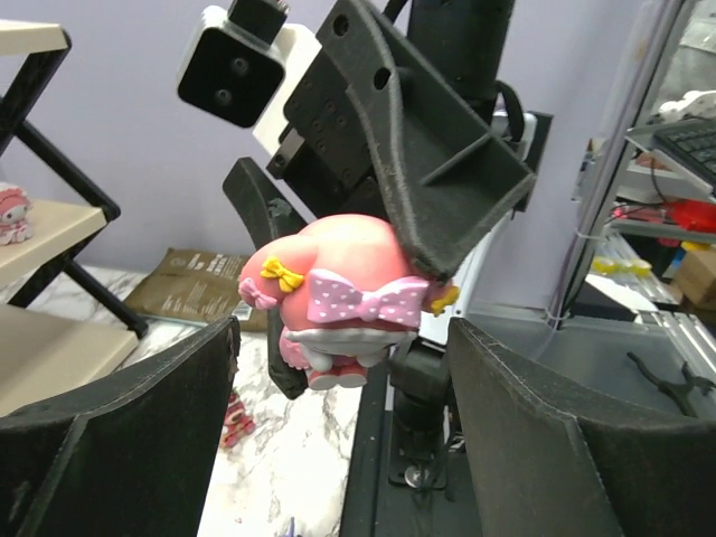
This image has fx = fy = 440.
Input: how much to nudge the hand left or right for the pink round toy located at (344, 285)
In cm, please.
Output: 0.2 to the right
